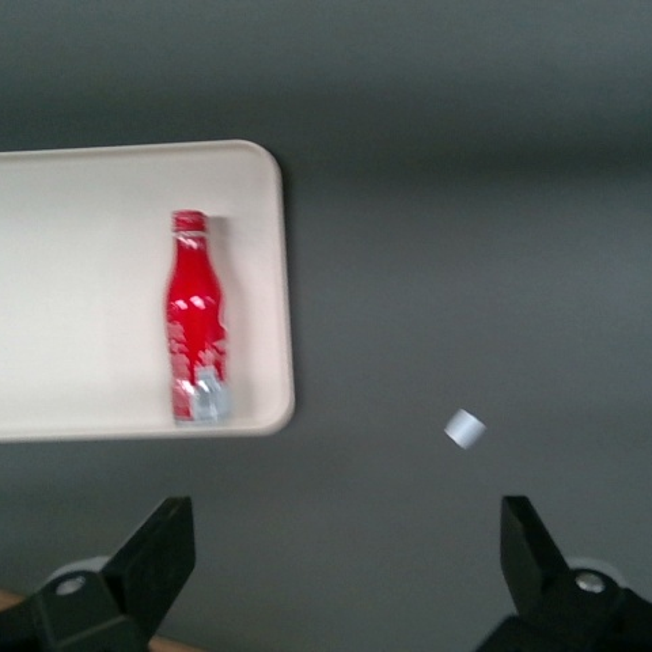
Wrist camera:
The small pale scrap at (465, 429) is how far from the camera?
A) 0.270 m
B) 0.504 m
B) 0.504 m
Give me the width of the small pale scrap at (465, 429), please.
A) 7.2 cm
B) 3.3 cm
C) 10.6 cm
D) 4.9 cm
B) 3.3 cm
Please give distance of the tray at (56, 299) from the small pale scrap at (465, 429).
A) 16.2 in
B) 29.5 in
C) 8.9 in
A) 16.2 in
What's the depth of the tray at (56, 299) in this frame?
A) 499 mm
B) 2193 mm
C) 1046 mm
A) 499 mm
